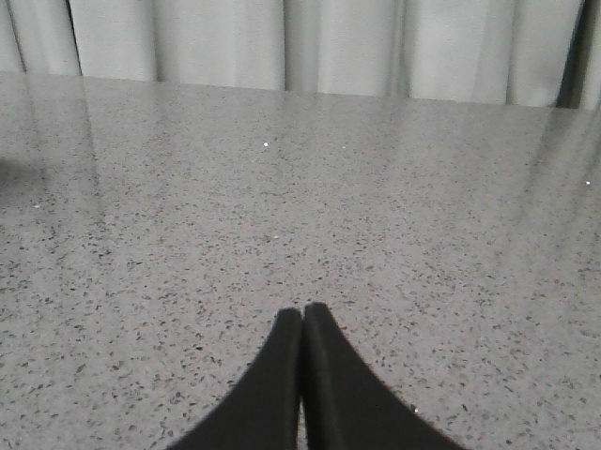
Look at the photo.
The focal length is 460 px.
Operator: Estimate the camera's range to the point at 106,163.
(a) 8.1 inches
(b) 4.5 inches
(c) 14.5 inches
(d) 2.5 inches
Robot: c
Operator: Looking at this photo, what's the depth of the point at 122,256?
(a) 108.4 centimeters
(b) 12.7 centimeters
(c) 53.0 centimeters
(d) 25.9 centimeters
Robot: d
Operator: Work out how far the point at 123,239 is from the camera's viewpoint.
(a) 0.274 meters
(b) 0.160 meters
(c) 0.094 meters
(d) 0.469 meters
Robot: a
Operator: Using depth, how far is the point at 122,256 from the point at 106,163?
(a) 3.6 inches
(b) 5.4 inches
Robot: b
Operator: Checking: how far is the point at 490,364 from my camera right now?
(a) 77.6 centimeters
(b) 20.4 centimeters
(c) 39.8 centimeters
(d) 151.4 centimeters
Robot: b
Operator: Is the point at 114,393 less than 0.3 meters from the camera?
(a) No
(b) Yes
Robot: b
